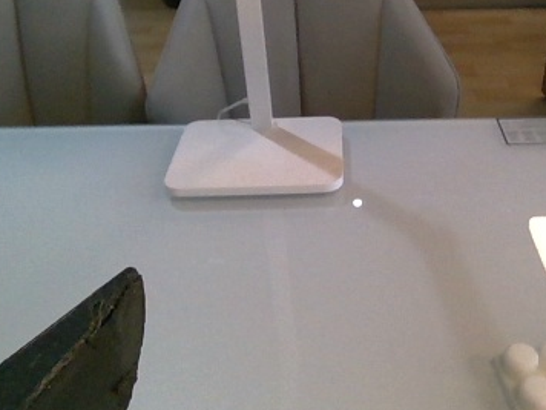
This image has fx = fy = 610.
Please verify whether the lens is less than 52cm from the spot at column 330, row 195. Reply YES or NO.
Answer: NO
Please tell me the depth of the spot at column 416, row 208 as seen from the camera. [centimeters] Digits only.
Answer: 73.1
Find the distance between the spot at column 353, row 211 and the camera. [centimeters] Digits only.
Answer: 73.9
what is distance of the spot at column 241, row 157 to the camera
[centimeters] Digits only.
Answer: 81.5
